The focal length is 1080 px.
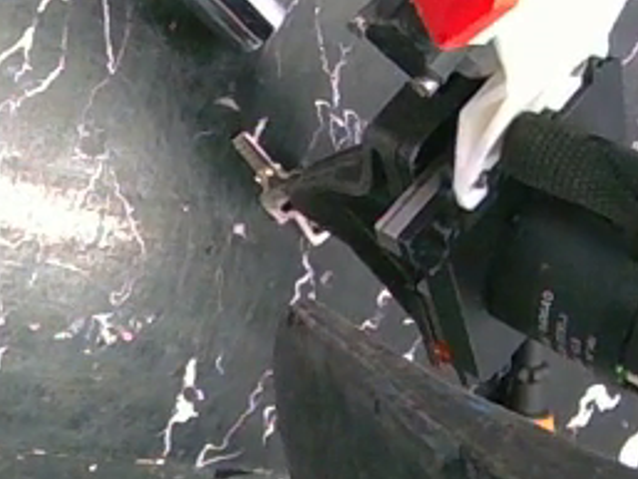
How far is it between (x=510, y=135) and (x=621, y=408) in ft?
0.96

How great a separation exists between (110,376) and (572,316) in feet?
0.57

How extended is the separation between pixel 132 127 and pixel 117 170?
0.051ft

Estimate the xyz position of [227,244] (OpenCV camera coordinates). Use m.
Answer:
(-0.035, 0.002, 0.403)

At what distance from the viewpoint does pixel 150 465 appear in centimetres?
41.7

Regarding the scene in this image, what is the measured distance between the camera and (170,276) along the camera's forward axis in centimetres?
39.5

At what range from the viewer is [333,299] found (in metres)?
0.44

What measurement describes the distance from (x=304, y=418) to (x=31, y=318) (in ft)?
0.83

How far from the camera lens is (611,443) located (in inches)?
21.71

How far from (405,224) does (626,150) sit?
0.189 feet

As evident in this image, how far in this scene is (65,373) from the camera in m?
0.38

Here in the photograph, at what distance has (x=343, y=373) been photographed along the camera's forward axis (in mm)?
120

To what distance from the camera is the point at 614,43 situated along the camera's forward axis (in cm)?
47.3

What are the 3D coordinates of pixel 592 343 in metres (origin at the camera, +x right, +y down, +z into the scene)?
(0.064, 0.025, 0.291)

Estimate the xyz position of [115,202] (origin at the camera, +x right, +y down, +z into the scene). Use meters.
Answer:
(-0.071, -0.013, 0.373)

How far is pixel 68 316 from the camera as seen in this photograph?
1.239 ft

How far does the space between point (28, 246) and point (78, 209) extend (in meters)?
0.02

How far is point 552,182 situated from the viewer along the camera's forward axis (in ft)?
0.94
